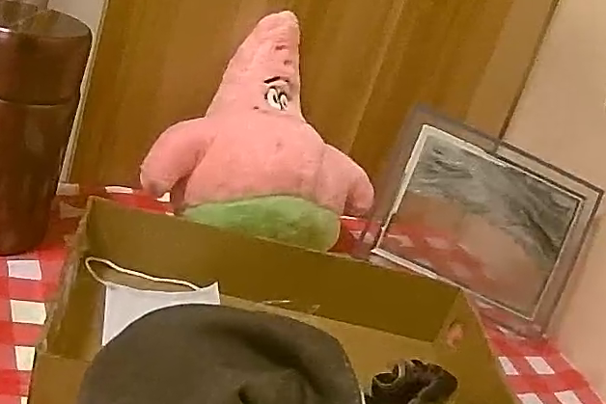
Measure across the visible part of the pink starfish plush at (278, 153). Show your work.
Actual size ~ 16.4 cm
Endpoints: (213, 96), (345, 211)
Apparent size = sqrt((345 - 213)**2 + (211 - 96)**2) = 175 px
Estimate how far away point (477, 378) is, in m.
0.544
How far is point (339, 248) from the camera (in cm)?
75.2
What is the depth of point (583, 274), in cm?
69.3
